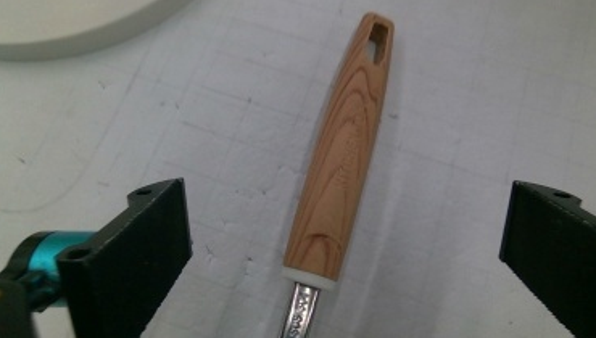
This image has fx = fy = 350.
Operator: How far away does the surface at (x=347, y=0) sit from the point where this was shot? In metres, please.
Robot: 0.176
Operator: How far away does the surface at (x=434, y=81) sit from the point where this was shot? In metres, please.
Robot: 0.162
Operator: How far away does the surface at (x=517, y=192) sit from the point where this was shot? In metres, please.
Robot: 0.088
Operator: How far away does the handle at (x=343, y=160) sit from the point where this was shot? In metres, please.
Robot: 0.131
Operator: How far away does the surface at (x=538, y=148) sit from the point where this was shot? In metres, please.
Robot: 0.151
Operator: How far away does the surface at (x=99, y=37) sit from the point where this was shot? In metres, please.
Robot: 0.167
